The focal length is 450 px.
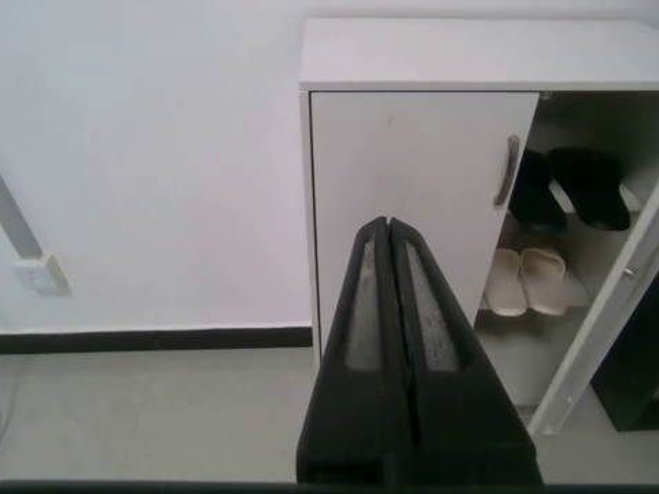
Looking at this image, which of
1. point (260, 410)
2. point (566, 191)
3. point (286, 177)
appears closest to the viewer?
point (566, 191)

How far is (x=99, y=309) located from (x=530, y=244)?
38.33 inches

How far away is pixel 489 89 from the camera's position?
1.539 ft

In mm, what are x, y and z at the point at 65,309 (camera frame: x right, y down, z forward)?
(-613, 146, 1078)

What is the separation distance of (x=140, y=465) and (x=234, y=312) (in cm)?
37.4

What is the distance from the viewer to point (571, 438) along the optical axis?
986mm

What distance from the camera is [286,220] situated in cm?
92.2

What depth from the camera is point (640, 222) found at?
562 millimetres

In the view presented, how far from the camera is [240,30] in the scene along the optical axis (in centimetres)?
70.0

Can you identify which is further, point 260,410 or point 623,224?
point 260,410

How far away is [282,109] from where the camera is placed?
30.43 inches

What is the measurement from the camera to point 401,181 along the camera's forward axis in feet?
1.75

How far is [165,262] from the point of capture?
0.99 meters

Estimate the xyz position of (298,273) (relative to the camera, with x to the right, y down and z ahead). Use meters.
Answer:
(-0.067, 0.060, 1.016)

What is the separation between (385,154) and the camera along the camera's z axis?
1.671 ft

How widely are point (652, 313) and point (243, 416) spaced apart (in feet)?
2.91

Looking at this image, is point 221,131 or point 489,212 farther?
point 221,131

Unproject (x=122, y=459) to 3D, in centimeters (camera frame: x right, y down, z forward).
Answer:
(-44.1, 45.4, 98.0)

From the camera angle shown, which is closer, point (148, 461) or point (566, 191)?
point (566, 191)

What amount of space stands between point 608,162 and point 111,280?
1011 millimetres

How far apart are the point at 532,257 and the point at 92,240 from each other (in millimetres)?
883

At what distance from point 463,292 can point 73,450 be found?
904 millimetres

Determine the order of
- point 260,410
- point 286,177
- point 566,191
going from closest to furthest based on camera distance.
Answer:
point 566,191 → point 286,177 → point 260,410
